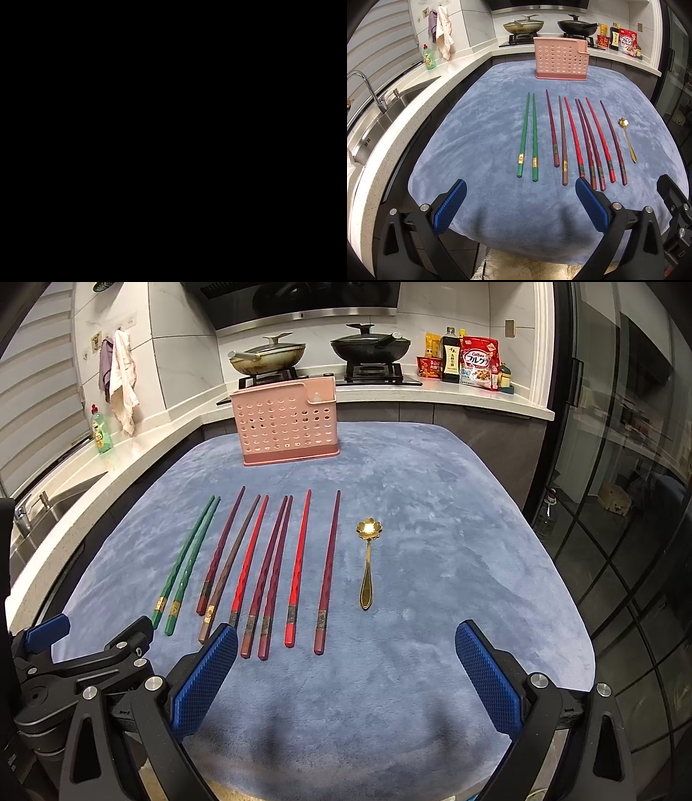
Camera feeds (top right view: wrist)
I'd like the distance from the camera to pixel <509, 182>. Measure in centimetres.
19 cm
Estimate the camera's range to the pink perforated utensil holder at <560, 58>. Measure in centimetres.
35 cm
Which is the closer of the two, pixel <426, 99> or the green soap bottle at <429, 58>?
Pixel <426, 99>
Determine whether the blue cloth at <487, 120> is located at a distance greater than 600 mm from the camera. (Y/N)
N
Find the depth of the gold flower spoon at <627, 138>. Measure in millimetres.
217 mm
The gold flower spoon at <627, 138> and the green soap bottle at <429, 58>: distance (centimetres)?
118 cm
